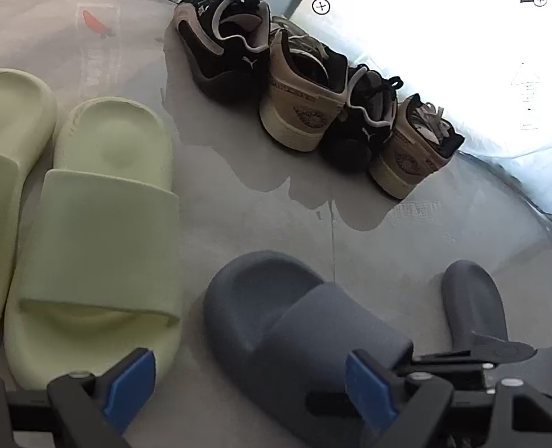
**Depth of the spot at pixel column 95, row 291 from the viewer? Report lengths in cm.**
Roughly 20.6 cm.

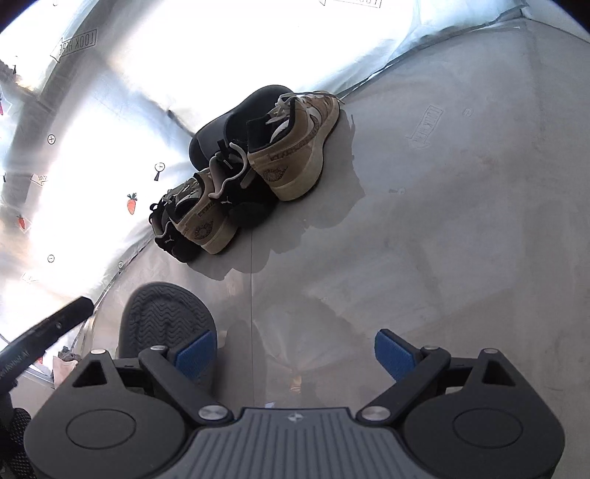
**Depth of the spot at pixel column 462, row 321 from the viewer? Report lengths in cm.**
Roughly 17.9 cm.

